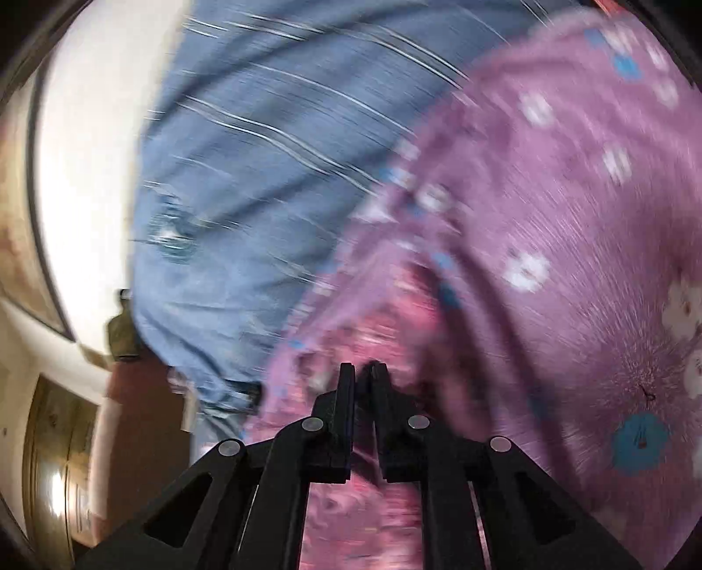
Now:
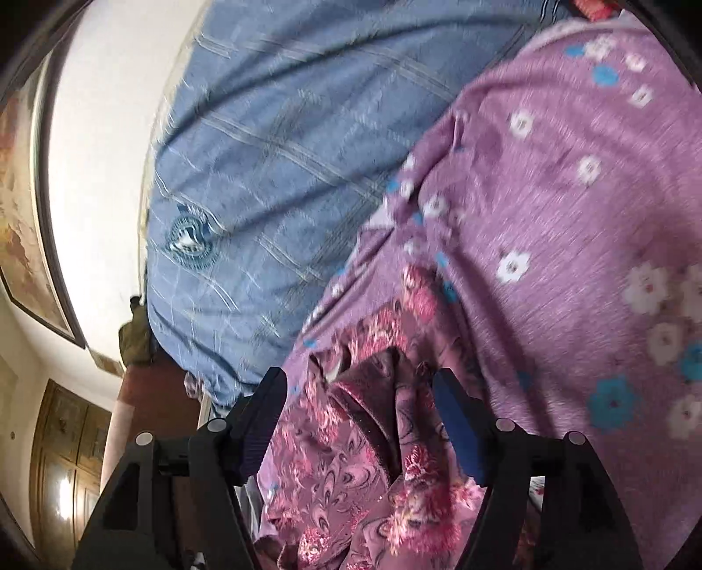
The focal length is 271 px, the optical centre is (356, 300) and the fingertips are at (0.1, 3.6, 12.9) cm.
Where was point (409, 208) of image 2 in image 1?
[409, 201]
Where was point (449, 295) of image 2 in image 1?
[449, 301]
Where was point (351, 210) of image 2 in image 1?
[342, 201]
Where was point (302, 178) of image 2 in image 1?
[289, 166]
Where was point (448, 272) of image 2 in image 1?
[450, 275]
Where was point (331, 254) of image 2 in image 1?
[321, 249]
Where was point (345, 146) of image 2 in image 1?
[337, 132]
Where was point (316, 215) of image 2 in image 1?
[305, 206]
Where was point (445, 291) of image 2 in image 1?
[445, 296]
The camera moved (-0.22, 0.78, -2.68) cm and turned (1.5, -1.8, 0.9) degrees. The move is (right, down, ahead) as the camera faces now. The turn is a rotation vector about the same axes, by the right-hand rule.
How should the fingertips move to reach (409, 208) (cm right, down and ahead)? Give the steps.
Same point in image 1: (409, 201)
Lens distortion: small
Corrected for the turn = (409, 201) rotated by (-1.5, 1.8, -0.9) degrees = (416, 207)
Disparity in x = 416 - 409 = 7 px, too small to triangulate
Depth ≈ 25.8 cm
Right of the camera ≈ 5.3 cm
Down from the camera ≈ -9.3 cm
From the fingertips = (right, down, depth) - fingertips = (5.3, -9.3, 25.8) - (0.1, 3.6, 12.9) = (5.2, -12.9, 12.9) cm
Would the fingertips close on that exact spot? no
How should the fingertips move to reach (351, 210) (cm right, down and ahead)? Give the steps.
Same point in image 1: (342, 201)
Lens distortion: small
Corrected for the turn = (342, 201) rotated by (-1.5, 1.8, -0.9) degrees = (349, 209)
Disparity in x = 349 - 351 = -2 px, too small to triangulate
Depth ≈ 32.3 cm
Right of the camera ≈ -0.6 cm
Down from the camera ≈ -11.2 cm
From the fingertips = (right, down, depth) - fingertips = (-0.6, -11.2, 32.3) - (0.1, 3.6, 12.9) = (-0.7, -14.8, 19.4) cm
Would the fingertips close on that exact spot? no
